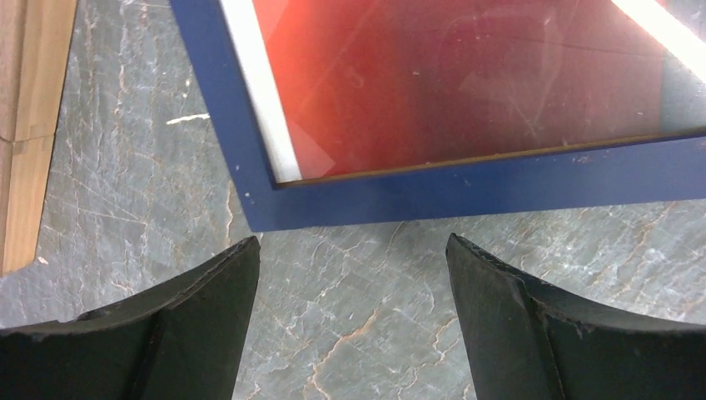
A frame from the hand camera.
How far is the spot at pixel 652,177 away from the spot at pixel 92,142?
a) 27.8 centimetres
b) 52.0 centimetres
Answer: a)
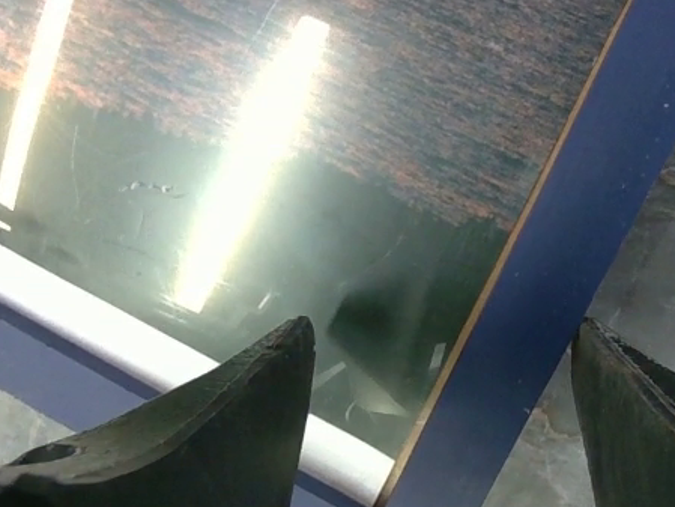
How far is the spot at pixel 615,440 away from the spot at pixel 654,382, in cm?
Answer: 1.5 centimetres
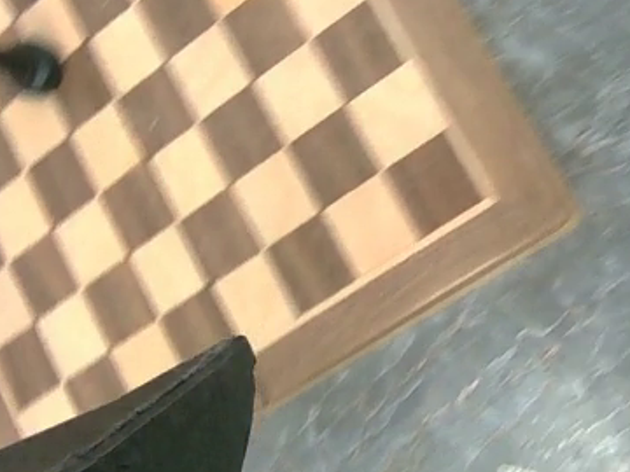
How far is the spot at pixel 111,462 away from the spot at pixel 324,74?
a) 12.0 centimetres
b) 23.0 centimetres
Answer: b)
